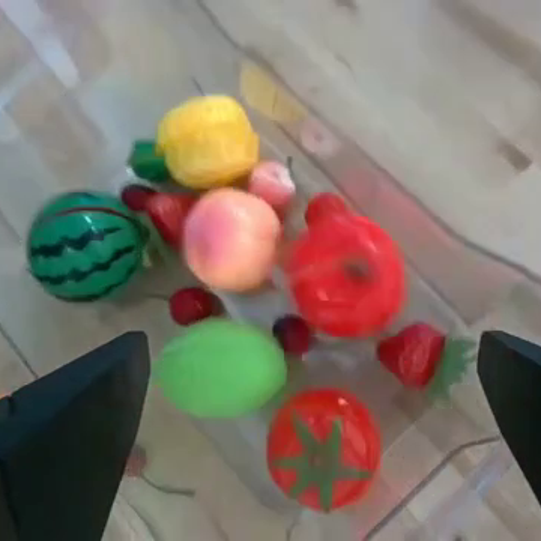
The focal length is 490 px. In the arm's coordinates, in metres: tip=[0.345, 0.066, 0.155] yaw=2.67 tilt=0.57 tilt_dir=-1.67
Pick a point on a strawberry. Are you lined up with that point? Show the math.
Strawberry: pixel (409, 350)
Spot straight below the gripper: (372, 354)
Offset right in the picture ~ 0.019 m
Offset up in the picture ~ 0.002 m
Picture right, in the arm's axes = (cos(yaw), sin(yaw)) = (cos(2.67), sin(2.67)) = (-0.891, 0.454)
Picture up, in the arm's axes = (-sin(yaw), cos(yaw)) = (-0.454, -0.891)
Move = offset right * picture right + offset up * picture up = 0.019 * (-0.891, 0.454) + 0.002 * (-0.454, -0.891) = (-0.018, 0.007) m
New position = tip + move = (0.345, 0.066) + (-0.018, 0.007) = (0.327, 0.073) m
Distance to move = sqrt((-0.018)**2 + 0.007**2) = 0.019 m
Lined up (within 0.02 m)? 0.019 < 0.02, so yes
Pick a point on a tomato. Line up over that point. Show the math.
Tomato: pixel (322, 436)
Spot straight below the gripper: (372, 354)
Offset right in the picture ~ -0.021 m
Offset up in the picture ~ -0.036 m
Picture right, in the arm's axes = (cos(yaw), sin(yaw)) = (cos(2.67), sin(2.67)) = (-0.891, 0.454)
Picture up, in the arm's axes = (-sin(yaw), cos(yaw)) = (-0.454, -0.891)
Move = offset right * picture right + offset up * picture up = -0.021 * (-0.891, 0.454) + (-0.036) * (-0.454, -0.891) = (0.035, 0.023) m
New position = tip + move = (0.345, 0.066) + (0.035, 0.023) = (0.380, 0.089) m
Distance to move = sqrt(0.035**2 + 0.023**2) = 0.042 m
Lined up already (within 0.02 m)? 0.042 >= 0.02, so no
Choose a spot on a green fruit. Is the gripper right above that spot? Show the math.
Green fruit: pixel (221, 365)
Spot straight below the gripper: (372, 354)
Offset right in the picture ~ -0.069 m
Offset up in the picture ~ -0.006 m
Picture right, in the arm's axes = (cos(yaw), sin(yaw)) = (cos(2.67), sin(2.67)) = (-0.891, 0.454)
Picture up, in the arm's axes = (-sin(yaw), cos(yaw)) = (-0.454, -0.891)
Move = offset right * picture right + offset up * picture up = -0.069 * (-0.891, 0.454) + (-0.006) * (-0.454, -0.891) = (0.064, -0.026) m
New position = tip + move = (0.345, 0.066) + (0.064, -0.026) = (0.409, 0.040) m
Distance to move = sqrt(0.064**2 + (-0.026)**2) = 0.069 m
Lined up (within 0.02 m)? 0.069 >= 0.02, so no
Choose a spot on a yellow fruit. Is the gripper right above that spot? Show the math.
Yellow fruit: pixel (209, 142)
Spot straight below the gripper: (372, 354)
Offset right in the picture ~ -0.079 m
Offset up in the picture ~ 0.111 m
Picture right, in the arm's axes = (cos(yaw), sin(yaw)) = (cos(2.67), sin(2.67)) = (-0.891, 0.454)
Picture up, in the arm's axes = (-sin(yaw), cos(yaw)) = (-0.454, -0.891)
Move = offset right * picture right + offset up * picture up = -0.079 * (-0.891, 0.454) + 0.111 * (-0.454, -0.891) = (0.020, -0.135) m
New position = tip + move = (0.345, 0.066) + (0.020, -0.135) = (0.365, -0.069) m
Distance to move = sqrt(0.020**2 + (-0.135)**2) = 0.136 m
Lined up (within 0.02 m)? 0.136 >= 0.02, so no
